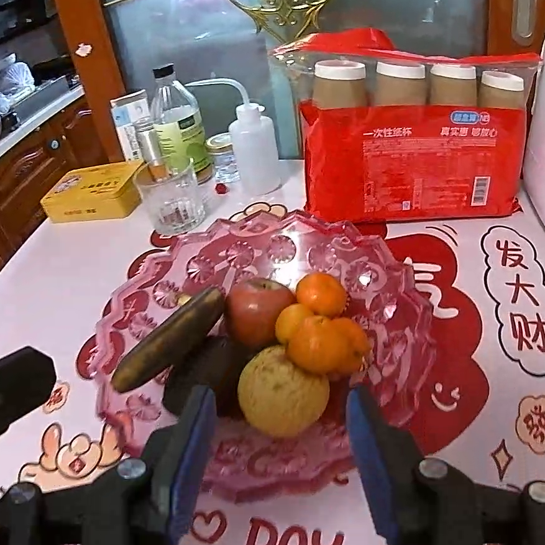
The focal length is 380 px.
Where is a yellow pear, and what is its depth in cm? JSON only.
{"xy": [284, 391], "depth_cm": 25.0}
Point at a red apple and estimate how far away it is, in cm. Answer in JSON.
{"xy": [258, 307], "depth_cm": 31.8}
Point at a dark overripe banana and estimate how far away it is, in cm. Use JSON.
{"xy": [171, 338], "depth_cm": 26.4}
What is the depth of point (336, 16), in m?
0.436
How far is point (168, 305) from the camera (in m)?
0.358
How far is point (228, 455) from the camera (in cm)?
25.6
